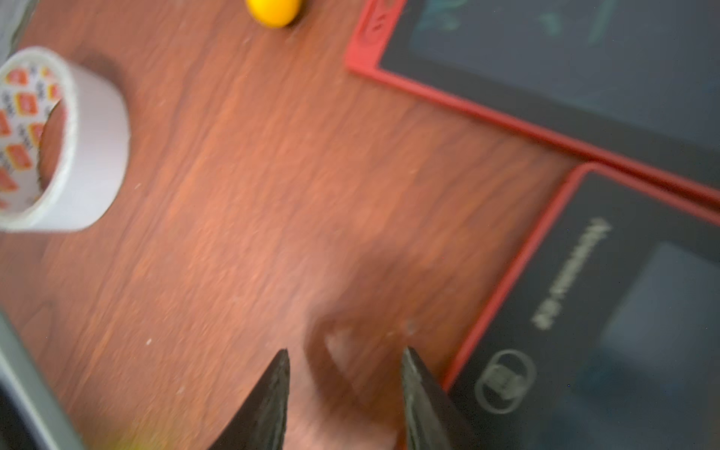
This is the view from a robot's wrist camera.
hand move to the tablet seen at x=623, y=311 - right by 3 inches; up by 1 inch; back by 0 inches
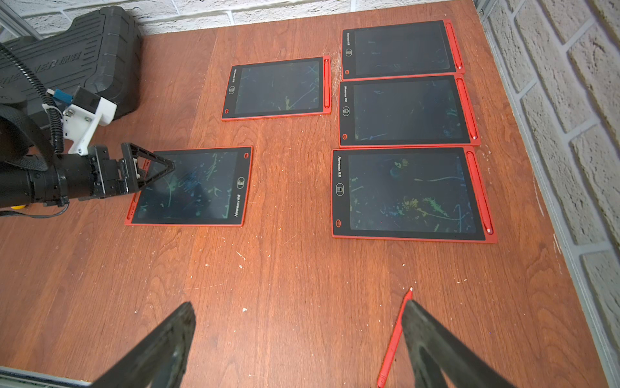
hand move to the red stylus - right by 5 inches; down by 7 inches; forward by 4 inches
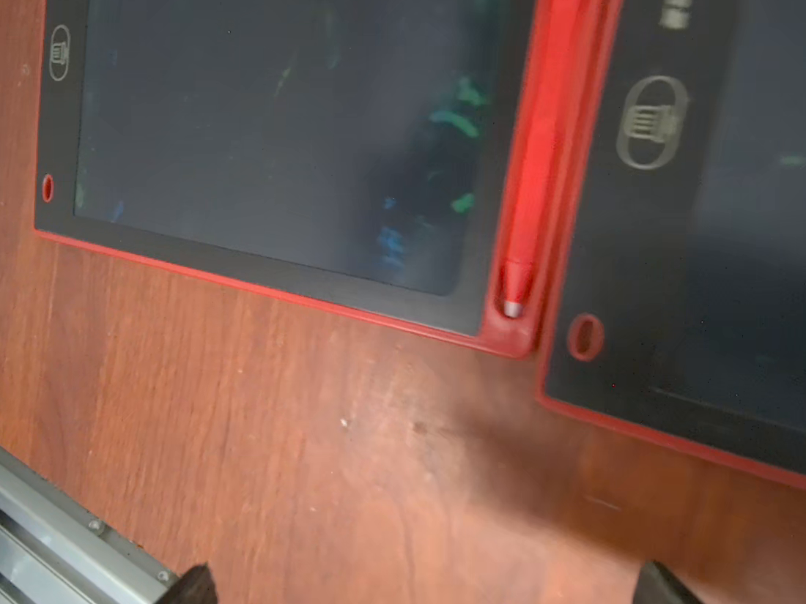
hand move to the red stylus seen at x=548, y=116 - right by 1 inch; up by 3 inches; forward by 3 inches
